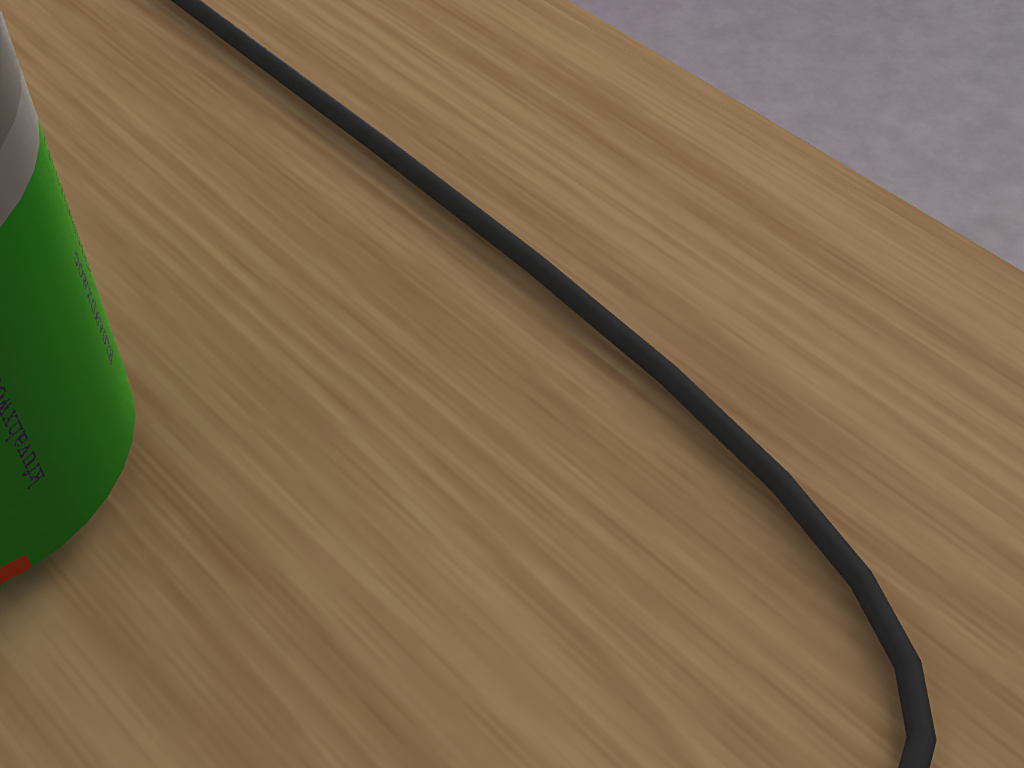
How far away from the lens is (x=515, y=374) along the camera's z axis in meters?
0.23

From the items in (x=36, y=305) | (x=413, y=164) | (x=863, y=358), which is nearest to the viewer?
(x=36, y=305)

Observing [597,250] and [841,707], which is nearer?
[841,707]

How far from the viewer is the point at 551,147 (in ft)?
0.89

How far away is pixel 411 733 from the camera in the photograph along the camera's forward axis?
193 millimetres

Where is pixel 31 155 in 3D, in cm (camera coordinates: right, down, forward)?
(-6.1, -2.9, 17.4)

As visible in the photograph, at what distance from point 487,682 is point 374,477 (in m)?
0.04

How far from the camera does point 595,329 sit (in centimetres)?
24.1

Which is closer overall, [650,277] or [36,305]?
[36,305]

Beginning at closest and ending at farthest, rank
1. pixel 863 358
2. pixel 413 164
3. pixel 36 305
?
1. pixel 36 305
2. pixel 863 358
3. pixel 413 164

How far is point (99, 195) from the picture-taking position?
265 mm

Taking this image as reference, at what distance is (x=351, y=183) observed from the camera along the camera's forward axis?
0.27 metres

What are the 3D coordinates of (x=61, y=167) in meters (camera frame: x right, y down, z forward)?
(-0.088, -0.042, 0.270)

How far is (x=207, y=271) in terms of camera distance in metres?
0.25

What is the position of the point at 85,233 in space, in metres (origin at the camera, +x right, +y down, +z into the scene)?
(-0.080, -0.028, 0.258)

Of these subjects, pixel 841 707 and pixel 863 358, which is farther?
pixel 863 358

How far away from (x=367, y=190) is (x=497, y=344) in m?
0.05

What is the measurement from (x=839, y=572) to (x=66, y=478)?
0.377 feet

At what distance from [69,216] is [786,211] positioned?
0.435 ft

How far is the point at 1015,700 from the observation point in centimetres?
19.5

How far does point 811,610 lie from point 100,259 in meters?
0.14

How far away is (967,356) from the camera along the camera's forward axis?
23.6 centimetres

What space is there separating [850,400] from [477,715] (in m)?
0.08
